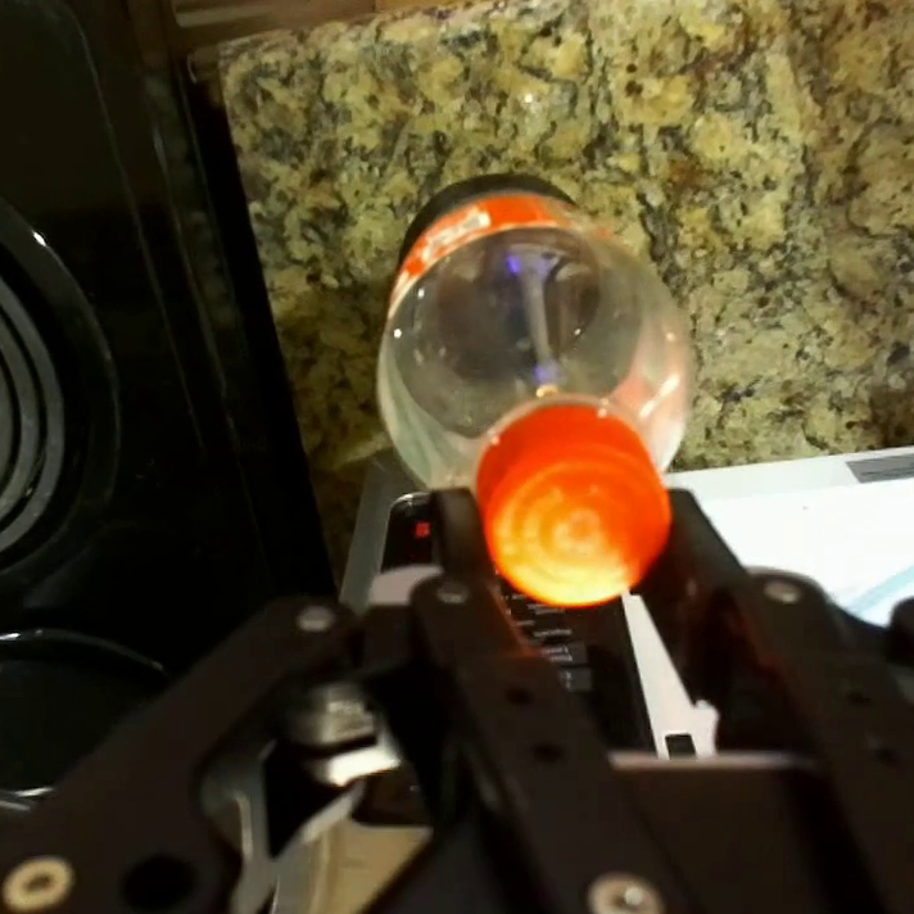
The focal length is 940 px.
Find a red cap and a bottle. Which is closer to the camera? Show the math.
Red cap: at (573, 496), depth ≈ 14.9 cm
Bottle: at (538, 361), depth ≈ 17.9 cm
Comparison: 14.9 < 17.9
Closer to the camera: red cap
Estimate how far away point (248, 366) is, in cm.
43.3
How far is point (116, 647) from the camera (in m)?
0.478
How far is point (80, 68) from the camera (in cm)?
35.1
